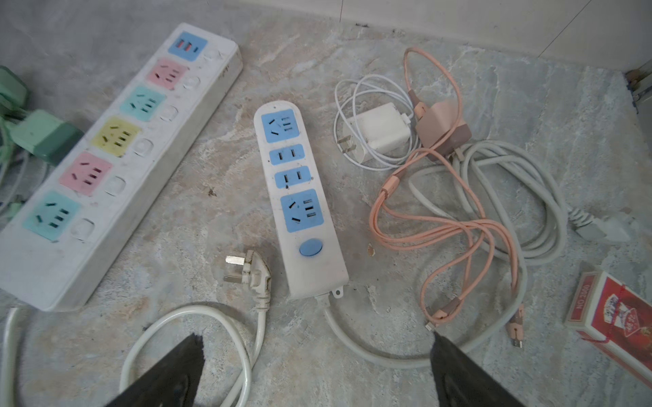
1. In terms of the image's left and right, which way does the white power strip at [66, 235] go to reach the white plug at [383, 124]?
Right.
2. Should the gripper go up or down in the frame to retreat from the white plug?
Down.
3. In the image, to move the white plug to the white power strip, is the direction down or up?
Down.
